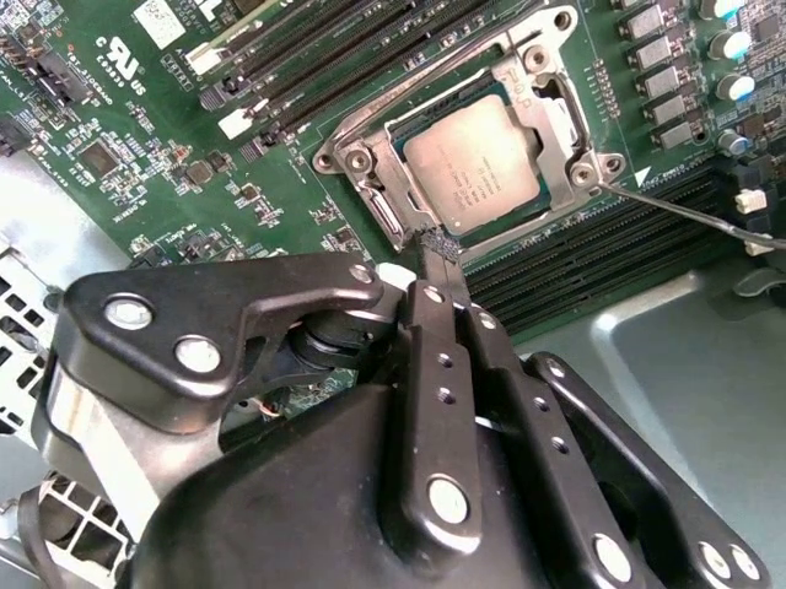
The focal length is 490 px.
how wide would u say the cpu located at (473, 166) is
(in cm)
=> About 4.0 centimeters, judging by the image.
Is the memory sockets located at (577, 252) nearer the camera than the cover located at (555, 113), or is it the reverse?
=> The cover is nearer.
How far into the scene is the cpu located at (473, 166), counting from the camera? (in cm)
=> The camera is 17.6 centimeters from the cpu located at (473, 166).
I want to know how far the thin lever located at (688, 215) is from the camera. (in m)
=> 0.154 meters, roughly.
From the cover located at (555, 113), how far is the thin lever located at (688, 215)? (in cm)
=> About 5.4 centimeters, straight-line.
